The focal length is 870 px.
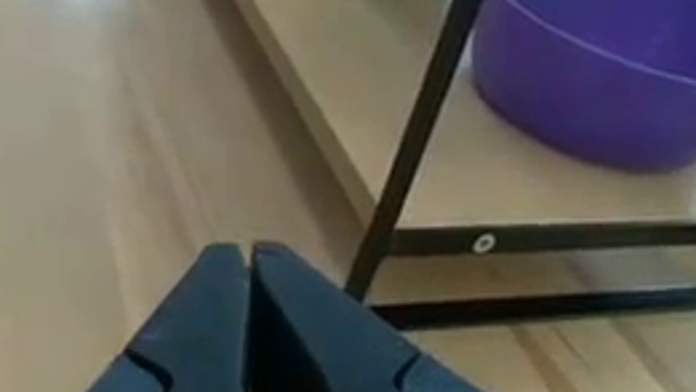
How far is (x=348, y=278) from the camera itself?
12.65 inches

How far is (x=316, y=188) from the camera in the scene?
0.358 meters

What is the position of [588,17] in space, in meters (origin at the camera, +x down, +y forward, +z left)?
(-0.080, 0.409, -0.103)

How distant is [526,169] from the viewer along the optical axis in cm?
32.7

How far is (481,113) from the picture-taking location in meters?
0.352

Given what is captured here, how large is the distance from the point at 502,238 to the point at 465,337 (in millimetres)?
40

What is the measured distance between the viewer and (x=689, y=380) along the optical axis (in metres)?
0.331

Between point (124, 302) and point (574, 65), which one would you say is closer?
point (124, 302)

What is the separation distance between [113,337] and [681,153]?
20.8cm

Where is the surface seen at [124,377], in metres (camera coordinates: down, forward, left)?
(0.015, 0.069, 0.018)

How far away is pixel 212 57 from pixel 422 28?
0.100m

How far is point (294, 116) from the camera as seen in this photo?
0.396 metres

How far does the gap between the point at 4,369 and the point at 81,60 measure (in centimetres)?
18.0

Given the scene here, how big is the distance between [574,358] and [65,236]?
0.587ft

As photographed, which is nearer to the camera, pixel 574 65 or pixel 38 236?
pixel 38 236

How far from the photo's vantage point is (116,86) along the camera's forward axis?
37.4 cm

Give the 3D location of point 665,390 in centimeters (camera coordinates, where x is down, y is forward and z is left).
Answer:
(6.4, 32.2, -10.2)

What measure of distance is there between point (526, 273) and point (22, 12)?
25.7 centimetres

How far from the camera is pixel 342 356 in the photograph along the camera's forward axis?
7.7cm

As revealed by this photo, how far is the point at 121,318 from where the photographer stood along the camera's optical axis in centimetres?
27.5
